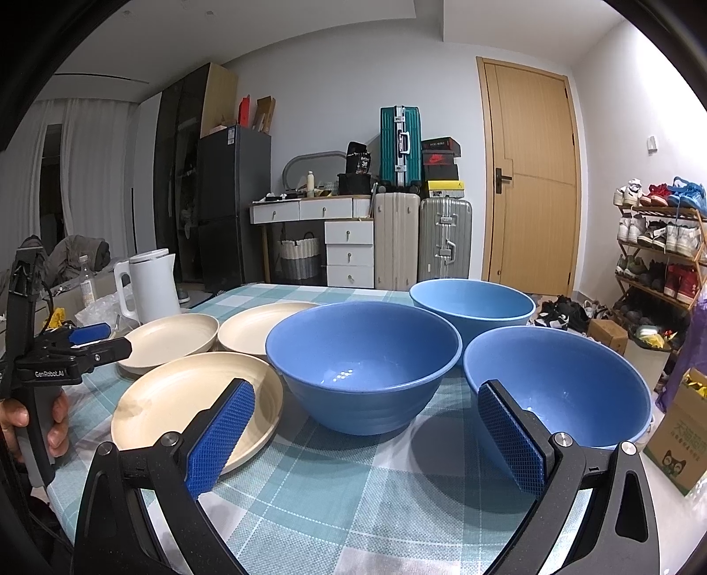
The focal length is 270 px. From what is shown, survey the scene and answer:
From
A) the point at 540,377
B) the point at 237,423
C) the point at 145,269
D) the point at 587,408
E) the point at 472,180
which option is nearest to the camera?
the point at 237,423

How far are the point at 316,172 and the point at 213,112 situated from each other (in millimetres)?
1473

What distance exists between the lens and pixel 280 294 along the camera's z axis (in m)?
0.705

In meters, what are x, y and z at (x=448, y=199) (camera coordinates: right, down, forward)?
(0.593, -0.757, 1.782)

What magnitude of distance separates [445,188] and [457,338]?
1.941 metres

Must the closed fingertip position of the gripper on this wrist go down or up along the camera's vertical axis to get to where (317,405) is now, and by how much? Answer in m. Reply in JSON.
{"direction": "down", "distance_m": 0.043}

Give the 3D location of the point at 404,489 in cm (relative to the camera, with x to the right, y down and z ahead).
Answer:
(3.0, 14.9, 18.0)

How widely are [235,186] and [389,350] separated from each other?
2.329m

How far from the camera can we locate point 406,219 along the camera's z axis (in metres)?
1.876

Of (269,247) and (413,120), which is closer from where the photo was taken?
(413,120)

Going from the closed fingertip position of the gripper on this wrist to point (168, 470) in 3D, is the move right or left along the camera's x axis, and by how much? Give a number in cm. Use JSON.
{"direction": "left", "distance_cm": 5.4}

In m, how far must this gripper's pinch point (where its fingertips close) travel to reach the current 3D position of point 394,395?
0.061

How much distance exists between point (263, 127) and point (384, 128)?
139.5cm

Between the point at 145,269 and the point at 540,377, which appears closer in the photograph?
the point at 540,377

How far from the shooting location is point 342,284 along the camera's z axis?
2182mm

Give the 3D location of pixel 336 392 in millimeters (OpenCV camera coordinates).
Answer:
(-21, 60, 179)

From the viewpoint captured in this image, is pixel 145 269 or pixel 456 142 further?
pixel 456 142

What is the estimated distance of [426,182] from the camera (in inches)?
74.51

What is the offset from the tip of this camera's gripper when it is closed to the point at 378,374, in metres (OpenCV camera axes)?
(0.014, 0.047, 0.186)

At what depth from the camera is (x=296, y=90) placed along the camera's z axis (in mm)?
2099

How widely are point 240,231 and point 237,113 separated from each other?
5.349ft

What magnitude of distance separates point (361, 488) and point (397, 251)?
1888 mm

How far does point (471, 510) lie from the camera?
0.500 ft

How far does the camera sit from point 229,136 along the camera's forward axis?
186.0cm

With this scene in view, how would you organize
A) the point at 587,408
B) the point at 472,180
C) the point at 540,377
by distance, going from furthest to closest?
the point at 472,180
the point at 540,377
the point at 587,408

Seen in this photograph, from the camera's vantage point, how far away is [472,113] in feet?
6.221

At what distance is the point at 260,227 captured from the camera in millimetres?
2376
